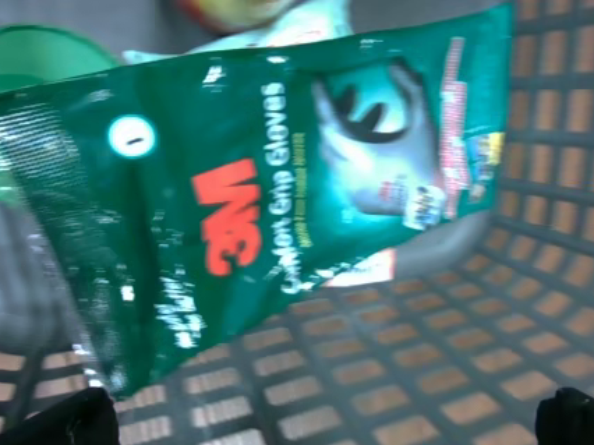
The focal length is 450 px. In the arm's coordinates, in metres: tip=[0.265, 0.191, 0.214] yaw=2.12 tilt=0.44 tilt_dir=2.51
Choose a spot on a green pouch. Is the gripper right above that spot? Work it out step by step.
Green pouch: pixel (219, 172)
Spot straight below the gripper: (219, 248)
Error right in the picture ≈ 0.001 m
Error up in the picture ≈ 0.036 m
Picture right, in the arm's axes = (cos(yaw), sin(yaw)) = (cos(2.12), sin(2.12)) = (-0.522, 0.853)
Picture up, in the arm's axes = (-sin(yaw), cos(yaw)) = (-0.853, -0.522)
Move = error right × picture right + error up × picture up = 0.001 × (-0.522, 0.853) + 0.036 × (-0.853, -0.522) = (-0.031, -0.018) m
Goal = tip + move = (0.265, 0.191) + (-0.031, -0.018) = (0.234, 0.173) m
Length of the move = √((-0.031)² + (-0.018)²) = 0.036 m
Lined up (within 0.02 m)? 0.036 ≥ 0.02, so no
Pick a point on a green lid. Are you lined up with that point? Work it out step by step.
Green lid: pixel (24, 55)
Spot straight below the gripper: (219, 248)
Error right in the picture ≈ -0.063 m
Error up in the picture ≈ 0.079 m
Picture right, in the arm's axes = (cos(yaw), sin(yaw)) = (cos(2.12), sin(2.12)) = (-0.522, 0.853)
Picture up, in the arm's axes = (-sin(yaw), cos(yaw)) = (-0.853, -0.522)
Move = error right × picture right + error up × picture up = -0.063 × (-0.522, 0.853) + 0.079 × (-0.853, -0.522) = (-0.035, -0.095) m
Goal = tip + move = (0.265, 0.191) + (-0.035, -0.095) = (0.230, 0.096) m
Length of the move = √((-0.035)² + (-0.095)²) = 0.101 m
Lined up (within 0.02 m)? 0.101 ≥ 0.02, so no
